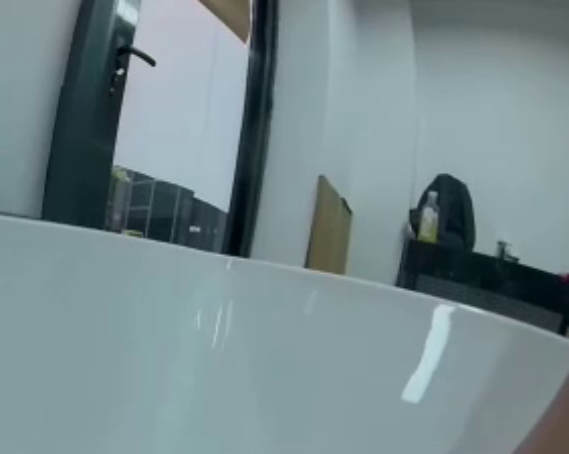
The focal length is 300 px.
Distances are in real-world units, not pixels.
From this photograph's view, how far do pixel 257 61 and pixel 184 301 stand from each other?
1.332 m

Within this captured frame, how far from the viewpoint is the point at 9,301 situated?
189mm

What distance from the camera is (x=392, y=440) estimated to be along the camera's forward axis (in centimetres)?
34.6

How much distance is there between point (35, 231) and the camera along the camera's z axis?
0.726 ft

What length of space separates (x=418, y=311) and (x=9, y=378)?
1.521 ft

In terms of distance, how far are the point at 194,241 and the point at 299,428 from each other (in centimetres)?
88.0

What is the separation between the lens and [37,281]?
0.716 ft

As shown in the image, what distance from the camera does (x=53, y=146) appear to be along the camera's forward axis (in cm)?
63.6

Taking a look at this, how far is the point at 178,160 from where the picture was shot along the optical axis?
40.43 inches

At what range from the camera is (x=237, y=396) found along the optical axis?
1.306 ft

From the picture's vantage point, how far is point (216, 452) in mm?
354

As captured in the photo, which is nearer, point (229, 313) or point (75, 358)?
point (75, 358)

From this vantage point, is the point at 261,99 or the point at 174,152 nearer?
the point at 174,152

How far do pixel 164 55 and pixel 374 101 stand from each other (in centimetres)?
126.1

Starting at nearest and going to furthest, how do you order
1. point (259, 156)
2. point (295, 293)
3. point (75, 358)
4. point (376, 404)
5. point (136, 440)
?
point (75, 358)
point (136, 440)
point (376, 404)
point (295, 293)
point (259, 156)

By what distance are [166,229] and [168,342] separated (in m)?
0.692

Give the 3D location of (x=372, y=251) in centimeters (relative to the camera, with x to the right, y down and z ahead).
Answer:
(45.8, 11.2, 173.5)

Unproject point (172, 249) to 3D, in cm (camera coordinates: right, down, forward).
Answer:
(-14.5, 2.5, 39.8)

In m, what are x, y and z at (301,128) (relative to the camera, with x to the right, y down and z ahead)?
(0.083, -0.412, 1.404)

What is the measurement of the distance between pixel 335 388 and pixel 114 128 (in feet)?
2.667

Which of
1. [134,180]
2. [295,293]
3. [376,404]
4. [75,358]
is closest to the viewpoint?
[75,358]

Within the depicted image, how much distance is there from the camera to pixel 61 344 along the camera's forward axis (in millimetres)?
232
